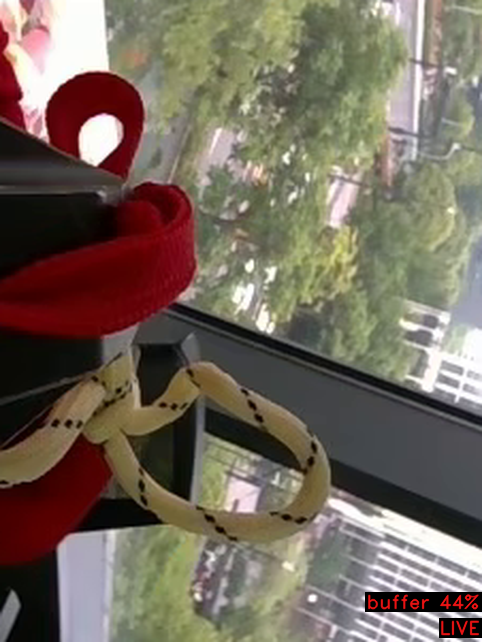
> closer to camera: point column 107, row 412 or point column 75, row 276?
That's point column 75, row 276.
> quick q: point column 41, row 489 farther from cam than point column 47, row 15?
No.
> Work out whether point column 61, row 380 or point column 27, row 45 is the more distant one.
Point column 27, row 45, I'd say.
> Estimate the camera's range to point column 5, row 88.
I'd say 86 mm.
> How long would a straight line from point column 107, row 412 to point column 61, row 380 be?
Somewhere around 29 mm.
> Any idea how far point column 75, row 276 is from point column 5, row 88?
Best guess: 26 mm.
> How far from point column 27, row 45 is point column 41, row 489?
Roughly 696 mm.
